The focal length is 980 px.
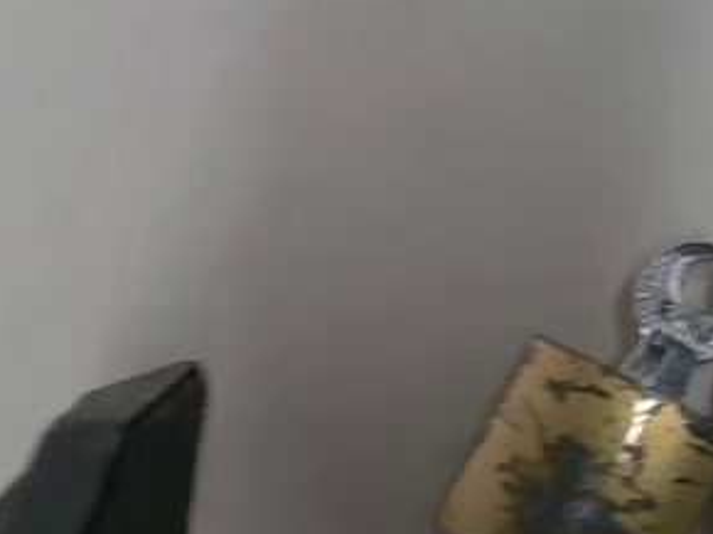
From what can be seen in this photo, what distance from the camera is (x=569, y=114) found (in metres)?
0.108

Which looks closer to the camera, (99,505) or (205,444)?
(99,505)

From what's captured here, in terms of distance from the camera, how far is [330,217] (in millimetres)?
110

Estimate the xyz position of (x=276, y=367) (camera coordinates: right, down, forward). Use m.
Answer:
(-0.009, 0.011, 0.107)

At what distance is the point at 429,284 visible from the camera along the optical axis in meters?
0.107

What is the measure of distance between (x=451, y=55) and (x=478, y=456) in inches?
1.78

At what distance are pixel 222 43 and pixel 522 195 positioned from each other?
39 mm

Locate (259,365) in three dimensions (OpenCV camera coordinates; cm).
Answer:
(-1.1, 1.1, 10.8)

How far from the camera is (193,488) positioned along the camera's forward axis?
0.318 feet

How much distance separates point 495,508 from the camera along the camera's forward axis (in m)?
0.095

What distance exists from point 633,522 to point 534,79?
0.049 m

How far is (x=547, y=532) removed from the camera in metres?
0.093

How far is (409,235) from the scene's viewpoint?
10.8cm

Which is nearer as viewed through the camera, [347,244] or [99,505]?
[99,505]

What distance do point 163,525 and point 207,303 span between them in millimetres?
31

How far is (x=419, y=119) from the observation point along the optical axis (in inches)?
4.35

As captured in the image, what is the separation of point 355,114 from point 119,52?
1.14 inches

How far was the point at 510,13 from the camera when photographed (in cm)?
11.1

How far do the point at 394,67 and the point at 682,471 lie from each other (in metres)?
0.054

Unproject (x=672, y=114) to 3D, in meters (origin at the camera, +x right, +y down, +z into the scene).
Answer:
(0.034, -0.017, 0.106)
